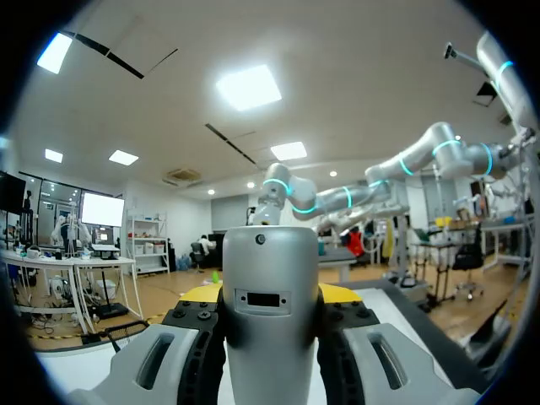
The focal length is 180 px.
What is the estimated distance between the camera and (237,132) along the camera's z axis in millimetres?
2678

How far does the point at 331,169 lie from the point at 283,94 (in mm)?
2673

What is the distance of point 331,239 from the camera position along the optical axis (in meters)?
4.074

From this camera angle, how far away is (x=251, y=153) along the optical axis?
11.314 feet

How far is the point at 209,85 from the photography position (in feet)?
5.268

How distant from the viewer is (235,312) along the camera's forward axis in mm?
73

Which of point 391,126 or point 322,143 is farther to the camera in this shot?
point 322,143

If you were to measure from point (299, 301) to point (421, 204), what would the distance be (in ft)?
19.632

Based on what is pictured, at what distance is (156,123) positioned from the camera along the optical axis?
2021 millimetres

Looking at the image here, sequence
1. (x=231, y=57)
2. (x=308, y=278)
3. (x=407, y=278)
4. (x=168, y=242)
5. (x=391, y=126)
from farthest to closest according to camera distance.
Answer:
(x=168, y=242), (x=391, y=126), (x=407, y=278), (x=231, y=57), (x=308, y=278)

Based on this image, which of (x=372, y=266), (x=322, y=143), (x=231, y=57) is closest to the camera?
(x=231, y=57)

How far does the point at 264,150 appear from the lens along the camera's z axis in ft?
10.961

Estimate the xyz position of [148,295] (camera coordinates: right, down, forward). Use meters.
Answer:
(-2.098, 1.453, 2.170)

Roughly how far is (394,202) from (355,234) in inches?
97.06

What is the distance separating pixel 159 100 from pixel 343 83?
230.7 cm

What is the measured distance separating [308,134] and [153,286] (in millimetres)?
4086

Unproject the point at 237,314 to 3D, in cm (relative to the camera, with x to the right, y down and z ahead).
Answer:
(-1.7, 5.0, 7.2)

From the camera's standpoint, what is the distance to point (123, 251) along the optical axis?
10.718 ft

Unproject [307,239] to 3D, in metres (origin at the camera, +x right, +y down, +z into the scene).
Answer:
(0.016, 0.014, 0.082)

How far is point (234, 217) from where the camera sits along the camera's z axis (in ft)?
17.884

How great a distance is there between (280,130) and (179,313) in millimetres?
2946

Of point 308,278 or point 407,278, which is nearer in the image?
point 308,278

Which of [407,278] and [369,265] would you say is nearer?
[407,278]
